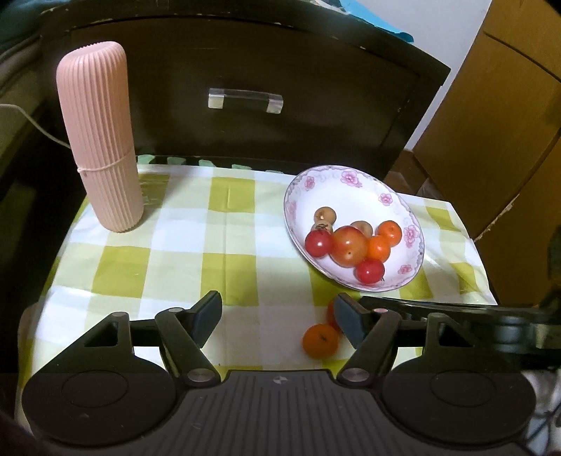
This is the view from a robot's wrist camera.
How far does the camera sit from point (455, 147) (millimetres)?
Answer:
Point (455, 147) sits about 715 millimetres away.
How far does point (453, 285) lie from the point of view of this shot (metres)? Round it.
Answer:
0.31 metres.
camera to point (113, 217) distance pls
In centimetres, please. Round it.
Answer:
Close to 23 centimetres.
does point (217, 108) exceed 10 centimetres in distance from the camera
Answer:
Yes.
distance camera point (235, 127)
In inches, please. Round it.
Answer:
It's roughly 13 inches from the lens.
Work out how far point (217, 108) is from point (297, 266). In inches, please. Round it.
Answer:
Looks like 9 inches.
